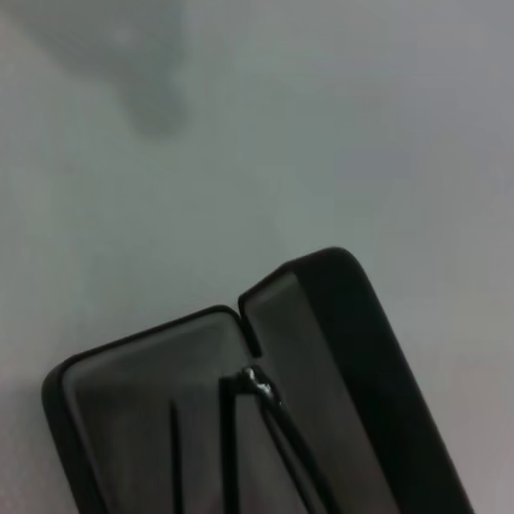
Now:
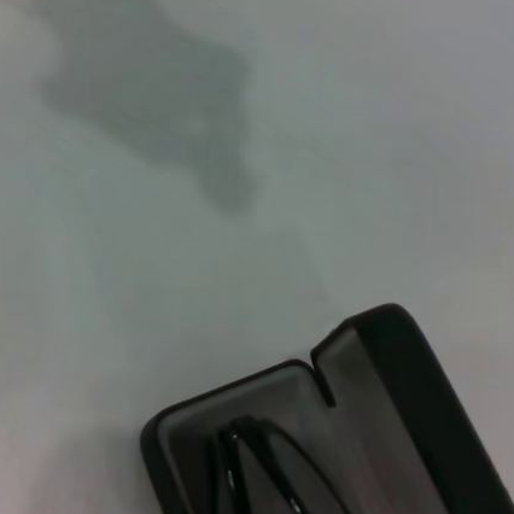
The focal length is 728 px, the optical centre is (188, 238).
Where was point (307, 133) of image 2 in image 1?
[236, 103]
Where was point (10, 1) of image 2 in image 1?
out of view
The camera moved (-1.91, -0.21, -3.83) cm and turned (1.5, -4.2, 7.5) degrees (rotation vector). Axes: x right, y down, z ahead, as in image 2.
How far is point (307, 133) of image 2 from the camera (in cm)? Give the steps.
Same point in image 1: (236, 103)
Lens distortion: small
With the camera's turn undone = (236, 103) rotated by (-1.5, 4.2, -7.5) degrees = (273, 113)
Disparity in x = 273 - 307 = -34 px
Pixels from centre = 273 - 188 = 85 px
Depth = (focal length · move right - pixels from centre · move ahead) / disparity = (728 · (-1.91) - 85 · (-3.83)) / (-34) = (-1390.48 - (-325.55)) / (-34) = -1064.93 / (-34) = 31.3 cm
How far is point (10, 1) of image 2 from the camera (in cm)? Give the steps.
Same point in image 1: out of view, so can't triangulate
Depth ≈ 28.7 cm
